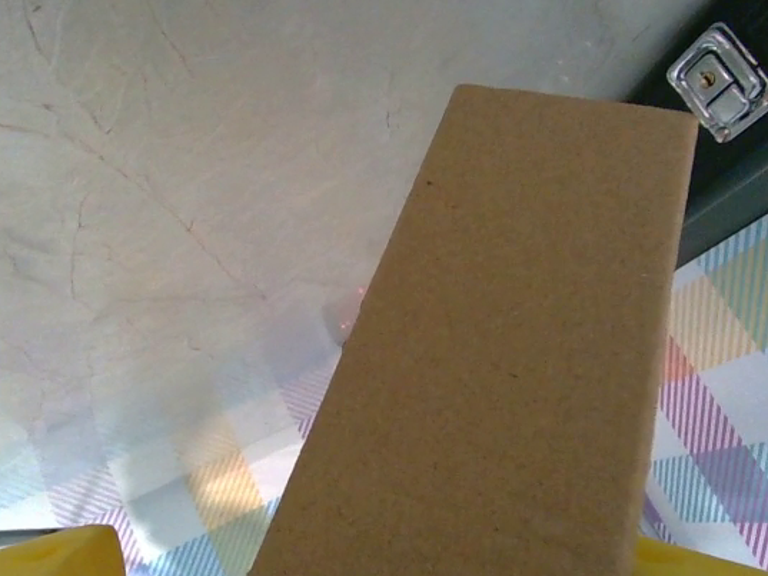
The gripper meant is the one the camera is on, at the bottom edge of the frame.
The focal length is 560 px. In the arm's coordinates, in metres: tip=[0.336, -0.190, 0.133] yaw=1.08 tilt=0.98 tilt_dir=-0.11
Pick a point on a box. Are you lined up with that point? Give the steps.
Box: pixel (488, 426)
Spot straight below the gripper: (75, 45)
Gap right in the picture ≈ 0.026 m
Gap up in the picture ≈ 0.026 m (measured parallel to the ground, though from here the point appears below the landing spot)
Picture right, in the arm's axes = (cos(yaw), sin(yaw)) = (cos(1.08), sin(1.08)) = (0.471, 0.882)
Picture up, in the arm's axes = (-sin(yaw), cos(yaw)) = (-0.882, 0.471)
Move = gap right × picture right + gap up × picture up = 0.026 × (0.471, 0.882) + 0.026 × (-0.882, 0.471) = (-0.011, 0.035) m
Target = tip + move = (0.336, -0.190) + (-0.011, 0.035) = (0.325, -0.155) m
Length of the move = √((-0.011)² + 0.035²) = 0.037 m
Lined up (within 0.02 m)? 0.037 ≥ 0.02, so no
